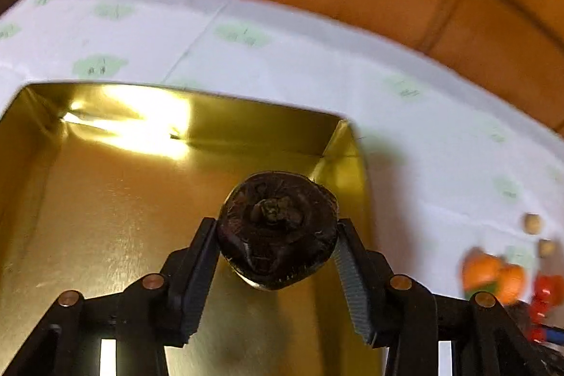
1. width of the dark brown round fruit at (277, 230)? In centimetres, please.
4.5 cm
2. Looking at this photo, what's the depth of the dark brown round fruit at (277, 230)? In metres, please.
0.102 m
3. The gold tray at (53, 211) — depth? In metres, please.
0.171 m
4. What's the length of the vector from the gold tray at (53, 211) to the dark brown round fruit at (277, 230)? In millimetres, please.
182 mm
